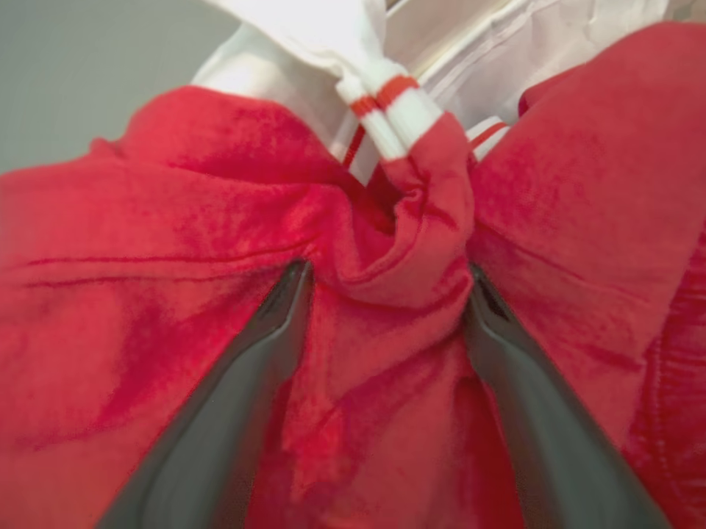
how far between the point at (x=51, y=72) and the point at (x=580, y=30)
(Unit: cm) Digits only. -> 34.4
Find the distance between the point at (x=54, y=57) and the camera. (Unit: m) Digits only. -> 0.263
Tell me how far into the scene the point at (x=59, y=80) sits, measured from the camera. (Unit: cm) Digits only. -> 26.1
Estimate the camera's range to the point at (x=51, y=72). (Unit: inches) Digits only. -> 10.3
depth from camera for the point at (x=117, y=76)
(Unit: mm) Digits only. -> 256
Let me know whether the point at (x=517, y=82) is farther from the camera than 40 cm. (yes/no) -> No
